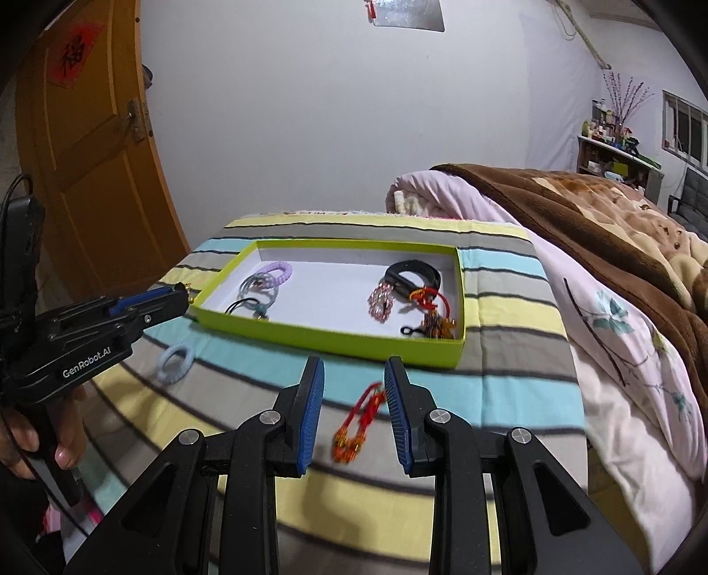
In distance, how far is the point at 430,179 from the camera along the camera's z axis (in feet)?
2.10

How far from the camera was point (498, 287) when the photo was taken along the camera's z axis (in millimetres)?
282

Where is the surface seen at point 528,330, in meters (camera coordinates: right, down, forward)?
(0.173, 0.033, 0.226)

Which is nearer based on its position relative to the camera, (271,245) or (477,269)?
(477,269)

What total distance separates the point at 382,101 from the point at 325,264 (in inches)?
46.66

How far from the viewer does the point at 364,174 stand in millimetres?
1311

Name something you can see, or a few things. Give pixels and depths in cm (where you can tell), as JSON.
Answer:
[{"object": "coil hair tie", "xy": [175, 363]}, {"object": "rolled quilt", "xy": [443, 190], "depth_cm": 59.7}, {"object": "shallow tray", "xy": [328, 341], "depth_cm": 23.0}, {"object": "knotted charm", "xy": [436, 319], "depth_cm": 22.7}, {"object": "bed cover", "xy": [509, 398], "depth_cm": 18.0}, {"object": "wristband", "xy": [414, 277]}]

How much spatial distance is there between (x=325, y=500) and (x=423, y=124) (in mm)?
1525

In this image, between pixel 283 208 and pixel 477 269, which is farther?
pixel 283 208

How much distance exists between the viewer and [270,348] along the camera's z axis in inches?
10.07

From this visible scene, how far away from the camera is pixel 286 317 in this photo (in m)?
0.29

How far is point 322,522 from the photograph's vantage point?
0.427 feet

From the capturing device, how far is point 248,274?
367mm

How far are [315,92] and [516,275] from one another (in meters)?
1.23

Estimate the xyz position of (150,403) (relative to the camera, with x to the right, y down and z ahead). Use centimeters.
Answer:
(-20.6, 10.9, 20.7)

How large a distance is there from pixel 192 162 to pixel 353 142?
32.29 inches

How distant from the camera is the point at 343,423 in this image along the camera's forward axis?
189 millimetres

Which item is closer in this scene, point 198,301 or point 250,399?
point 250,399
